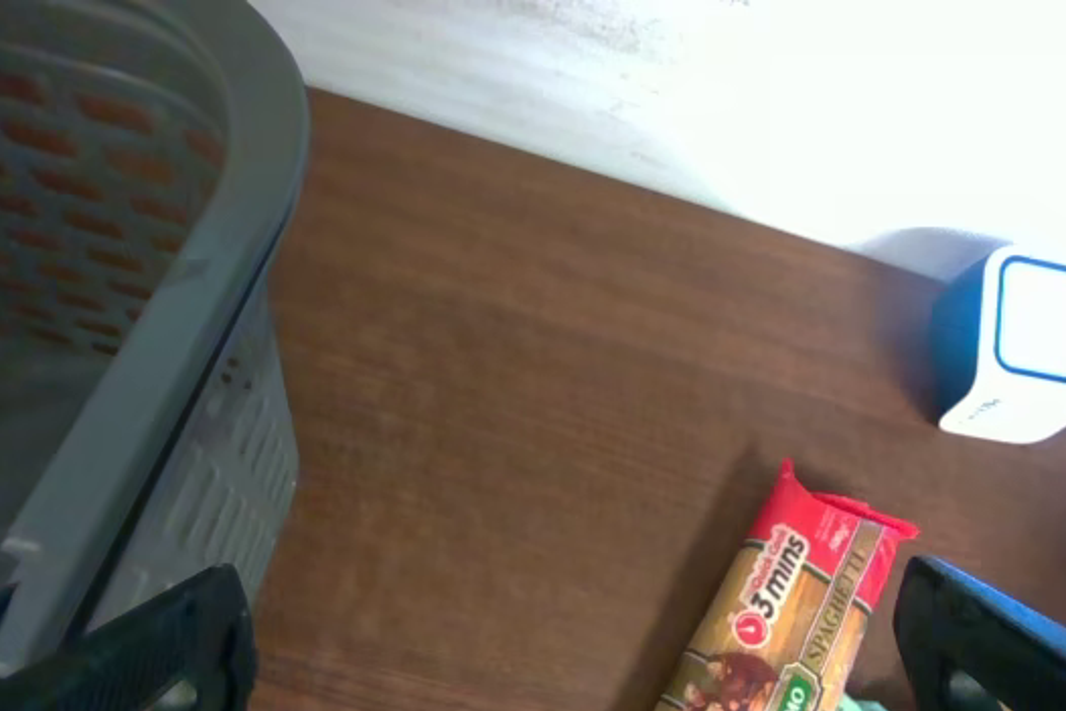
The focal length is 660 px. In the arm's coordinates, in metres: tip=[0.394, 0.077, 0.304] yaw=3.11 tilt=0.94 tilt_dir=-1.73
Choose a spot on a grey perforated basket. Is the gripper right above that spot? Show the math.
Grey perforated basket: pixel (118, 124)
Where the gripper would land: (479, 677)
Error right in the picture ≈ -0.146 m
Error up in the picture ≈ 0.163 m
Picture right, in the arm's axes = (cos(yaw), sin(yaw)) = (cos(3.11), sin(3.11)) = (-1.000, 0.032)
Picture up, in the arm's axes = (-sin(yaw), cos(yaw)) = (-0.032, -1.000)
Move = error right × picture right + error up × picture up = -0.146 × (-1.000, 0.032) + 0.163 × (-0.032, -1.000) = (0.141, -0.168) m
Target = tip + move = (0.394, 0.077) + (0.141, -0.168) = (0.535, -0.091) m
Distance to move = √(0.141² + (-0.168)²) = 0.219 m
Lined up (within 0.02 m)? 0.219 ≥ 0.02, so no
